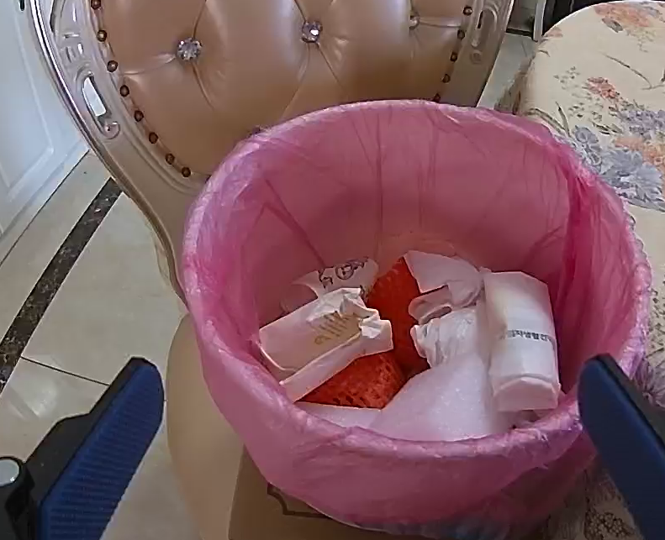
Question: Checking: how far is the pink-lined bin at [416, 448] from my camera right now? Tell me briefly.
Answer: About 17.6 cm.

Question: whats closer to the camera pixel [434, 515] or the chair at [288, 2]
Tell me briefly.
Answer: Closer: pixel [434, 515]

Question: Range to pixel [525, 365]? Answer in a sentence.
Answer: The depth is 25.9 cm.

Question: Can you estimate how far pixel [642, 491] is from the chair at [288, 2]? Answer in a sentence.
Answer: They're about 48.6 cm apart.

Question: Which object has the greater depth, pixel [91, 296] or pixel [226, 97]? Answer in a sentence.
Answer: That's pixel [91, 296].

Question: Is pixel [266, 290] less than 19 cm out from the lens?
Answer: No.

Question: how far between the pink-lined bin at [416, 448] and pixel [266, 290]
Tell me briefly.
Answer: Best guess: 21.0 cm.

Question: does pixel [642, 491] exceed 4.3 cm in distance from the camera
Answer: Yes.

